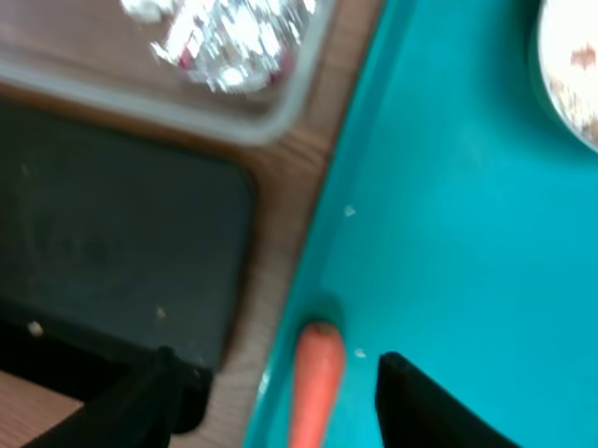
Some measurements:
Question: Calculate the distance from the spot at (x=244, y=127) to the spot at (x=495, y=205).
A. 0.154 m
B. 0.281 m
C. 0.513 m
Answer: A. 0.154 m

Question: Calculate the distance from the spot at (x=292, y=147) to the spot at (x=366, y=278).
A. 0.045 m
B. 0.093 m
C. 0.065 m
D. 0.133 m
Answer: B. 0.093 m

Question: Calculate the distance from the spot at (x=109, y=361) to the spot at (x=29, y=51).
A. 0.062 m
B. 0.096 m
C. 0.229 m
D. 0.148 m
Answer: C. 0.229 m

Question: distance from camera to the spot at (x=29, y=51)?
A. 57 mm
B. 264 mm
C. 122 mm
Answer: B. 264 mm

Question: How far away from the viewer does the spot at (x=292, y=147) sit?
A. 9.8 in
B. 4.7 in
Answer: A. 9.8 in

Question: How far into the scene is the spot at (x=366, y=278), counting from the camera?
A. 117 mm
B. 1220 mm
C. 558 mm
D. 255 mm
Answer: D. 255 mm

